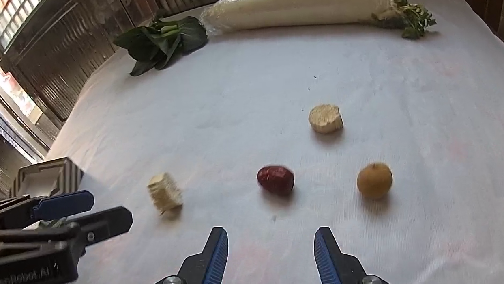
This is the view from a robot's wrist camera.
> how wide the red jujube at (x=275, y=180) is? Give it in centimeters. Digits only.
3
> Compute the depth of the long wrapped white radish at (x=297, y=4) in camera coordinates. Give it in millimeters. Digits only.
289
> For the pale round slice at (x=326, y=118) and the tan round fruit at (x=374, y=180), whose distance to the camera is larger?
pale round slice
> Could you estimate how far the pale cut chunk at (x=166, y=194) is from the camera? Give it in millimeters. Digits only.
190
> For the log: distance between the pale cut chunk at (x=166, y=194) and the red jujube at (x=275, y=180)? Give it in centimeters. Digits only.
9
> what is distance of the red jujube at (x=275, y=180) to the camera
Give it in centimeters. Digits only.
18
